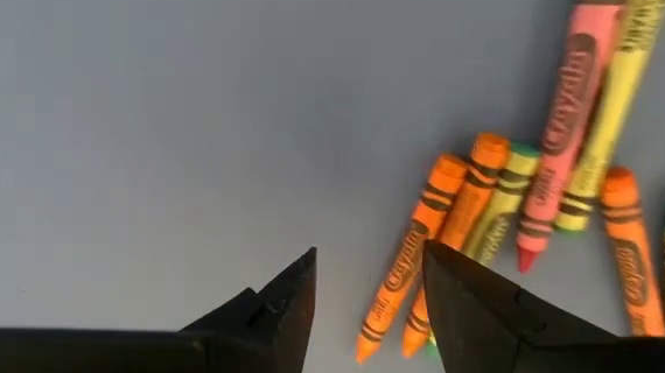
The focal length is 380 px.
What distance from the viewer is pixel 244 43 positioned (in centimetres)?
10.1

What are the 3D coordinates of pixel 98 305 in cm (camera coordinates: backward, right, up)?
(-16.3, -10.2, -5.2)

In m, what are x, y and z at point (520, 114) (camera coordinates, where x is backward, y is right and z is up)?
(-0.099, 0.050, 0.019)

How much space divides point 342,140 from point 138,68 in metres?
0.062

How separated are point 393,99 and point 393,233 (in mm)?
44

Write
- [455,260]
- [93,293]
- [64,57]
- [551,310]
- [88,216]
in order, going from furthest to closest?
[93,293], [88,216], [64,57], [455,260], [551,310]

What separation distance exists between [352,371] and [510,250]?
0.283 ft

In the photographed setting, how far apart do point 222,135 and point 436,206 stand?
6.8 centimetres

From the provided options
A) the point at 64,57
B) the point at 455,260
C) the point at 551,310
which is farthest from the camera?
the point at 64,57

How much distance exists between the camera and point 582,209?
0.103 meters

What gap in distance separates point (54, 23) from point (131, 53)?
0.88 inches

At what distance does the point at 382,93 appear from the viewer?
101mm

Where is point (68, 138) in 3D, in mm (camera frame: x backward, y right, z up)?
(-123, -86, 16)

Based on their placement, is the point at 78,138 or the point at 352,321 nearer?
the point at 78,138

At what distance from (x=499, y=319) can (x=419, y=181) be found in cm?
5.5

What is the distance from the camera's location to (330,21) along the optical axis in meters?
0.095

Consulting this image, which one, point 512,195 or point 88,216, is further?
point 88,216

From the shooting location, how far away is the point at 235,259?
13.8 centimetres

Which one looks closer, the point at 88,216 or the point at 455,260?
the point at 455,260

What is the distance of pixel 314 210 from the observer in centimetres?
12.2

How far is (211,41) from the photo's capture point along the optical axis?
4.00 inches

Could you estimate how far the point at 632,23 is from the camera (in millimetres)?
80

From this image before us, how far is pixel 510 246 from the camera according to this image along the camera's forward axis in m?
0.118
